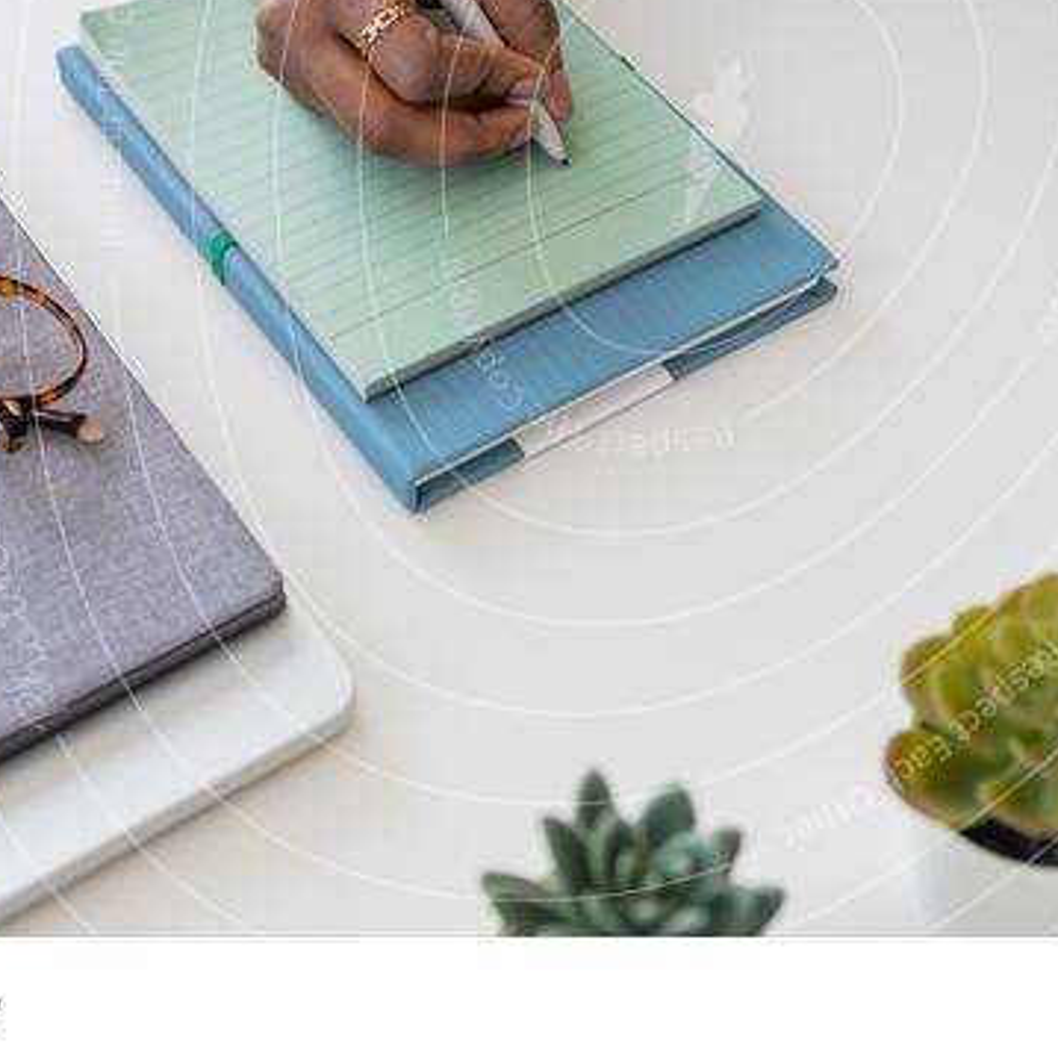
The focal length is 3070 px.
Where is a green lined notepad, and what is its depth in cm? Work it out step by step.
Position in the image: (414, 219)
Edge pixels: (83, 42), (750, 213)
Size in the image = √((750 - 83)² + (213 - 42)²) = 689 px
True size ≈ 19.7 cm
Depth = focal length · true size / size in the image = 3070 · 19.7 / 689 = 87.8 cm
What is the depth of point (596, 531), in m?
0.82
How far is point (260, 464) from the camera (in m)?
0.83
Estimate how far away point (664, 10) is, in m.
0.97
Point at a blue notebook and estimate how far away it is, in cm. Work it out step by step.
Position in the image: (526, 358)
Edge pixels: (72, 92), (820, 305)
Size in the image = √((820 - 72)² + (305 - 92)²) = 778 px
True size ≈ 21.6 cm
Depth = focal length · true size / size in the image = 3070 · 21.6 / 778 = 85.2 cm
